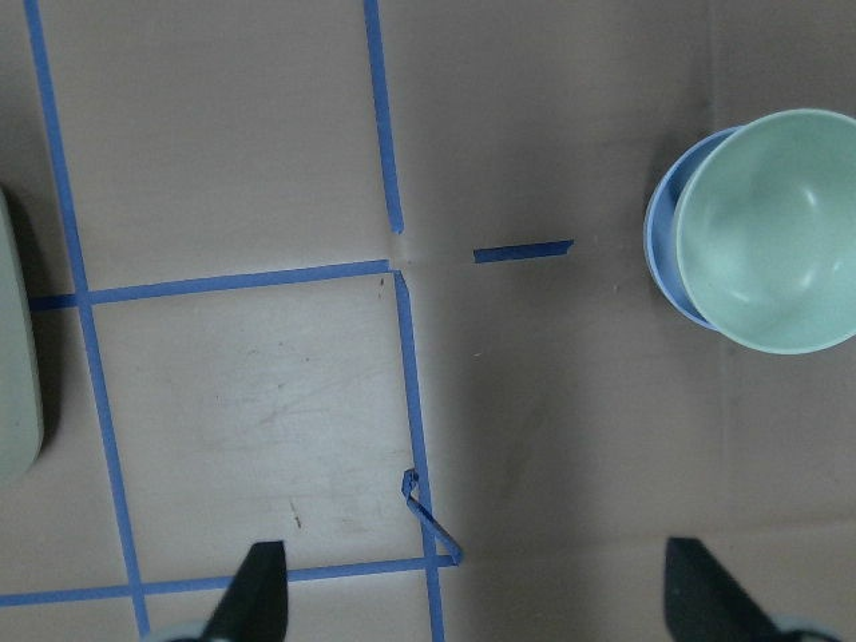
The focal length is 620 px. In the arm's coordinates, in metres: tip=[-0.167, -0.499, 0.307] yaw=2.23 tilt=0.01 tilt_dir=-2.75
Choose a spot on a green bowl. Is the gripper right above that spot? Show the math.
Green bowl: pixel (765, 213)
Going straight down, the gripper lands at: (450, 357)
Offset right in the picture ≈ 0.220 m
Offset up in the picture ≈ 0.101 m
Picture right, in the arm's axes = (cos(yaw), sin(yaw)) = (cos(2.23), sin(2.23)) = (-0.612, 0.790)
Picture up, in the arm's axes = (-sin(yaw), cos(yaw)) = (-0.790, -0.612)
Move = offset right × picture right + offset up × picture up = 0.220 × (-0.612, 0.790) + 0.101 × (-0.790, -0.612) = (-0.214, 0.112) m
Target = tip + move = (-0.167, -0.499) + (-0.214, 0.112) = (-0.381, -0.387) m
Length of the move = √((-0.214)² + 0.112²) = 0.242 m
Lined up (within 0.02 m)? 0.242 ≥ 0.02, so no
